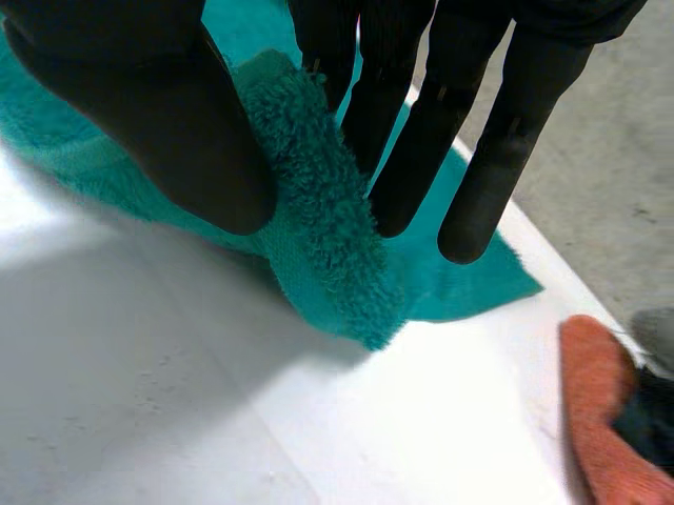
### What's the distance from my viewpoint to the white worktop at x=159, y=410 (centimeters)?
11.9 cm

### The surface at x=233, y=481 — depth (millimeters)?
119 mm

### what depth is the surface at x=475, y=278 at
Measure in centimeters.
31.5 cm

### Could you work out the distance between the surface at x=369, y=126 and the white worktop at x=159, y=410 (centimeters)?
10.7 cm

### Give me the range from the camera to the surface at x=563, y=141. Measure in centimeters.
54.0 cm

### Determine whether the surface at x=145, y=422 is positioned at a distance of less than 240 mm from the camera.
yes

